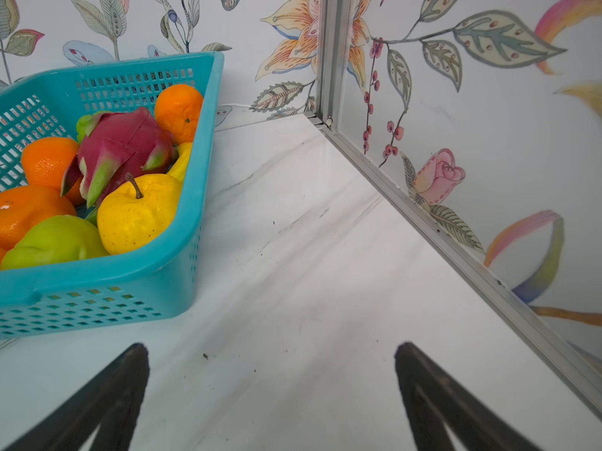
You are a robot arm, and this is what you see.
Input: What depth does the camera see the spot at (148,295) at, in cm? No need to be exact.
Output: 15 centimeters.
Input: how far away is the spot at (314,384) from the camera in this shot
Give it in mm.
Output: 168 millimeters.
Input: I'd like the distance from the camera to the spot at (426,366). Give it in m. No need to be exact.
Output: 0.09 meters.
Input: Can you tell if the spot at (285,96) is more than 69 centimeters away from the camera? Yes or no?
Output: No.
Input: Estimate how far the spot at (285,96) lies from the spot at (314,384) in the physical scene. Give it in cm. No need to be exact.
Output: 43 centimeters.
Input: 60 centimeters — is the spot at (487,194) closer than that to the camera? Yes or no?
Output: Yes.
